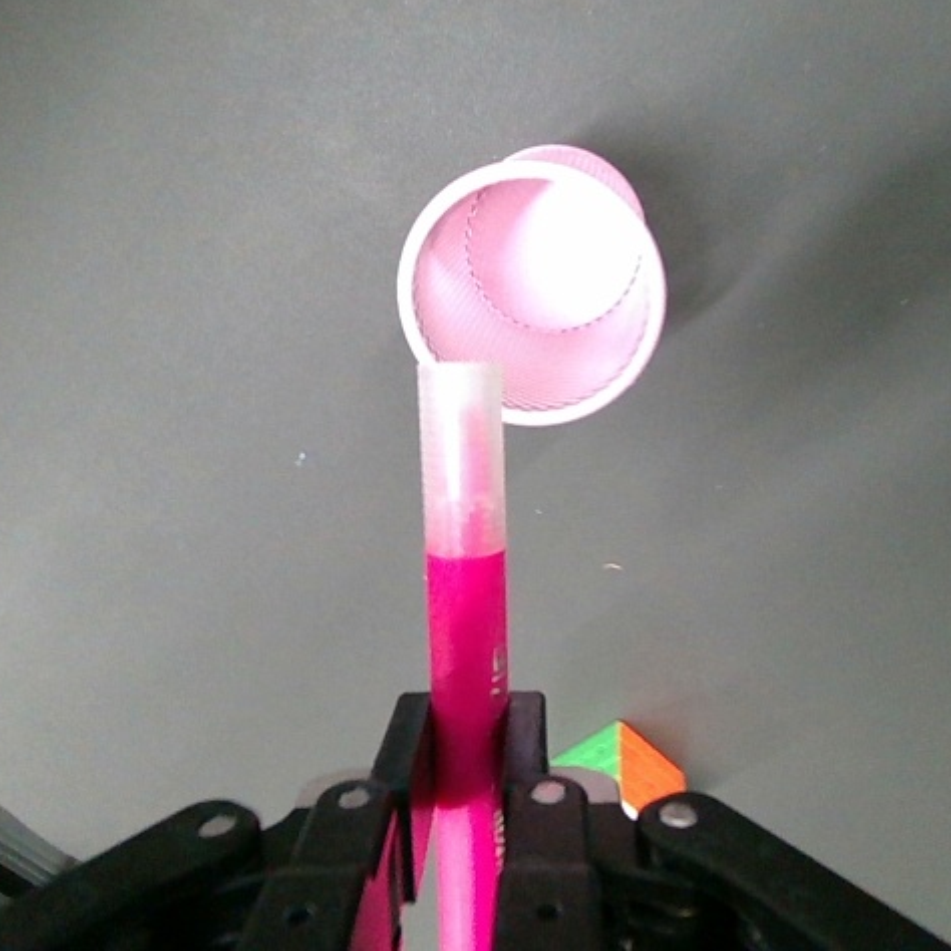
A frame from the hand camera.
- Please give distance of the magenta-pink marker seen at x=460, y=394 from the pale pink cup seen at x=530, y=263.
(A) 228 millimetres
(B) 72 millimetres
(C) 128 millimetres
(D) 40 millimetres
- A
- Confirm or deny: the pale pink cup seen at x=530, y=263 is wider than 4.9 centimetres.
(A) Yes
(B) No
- A
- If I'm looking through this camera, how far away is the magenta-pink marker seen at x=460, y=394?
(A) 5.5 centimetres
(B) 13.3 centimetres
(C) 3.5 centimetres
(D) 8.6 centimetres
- B
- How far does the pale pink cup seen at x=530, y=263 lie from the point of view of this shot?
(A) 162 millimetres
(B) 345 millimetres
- B
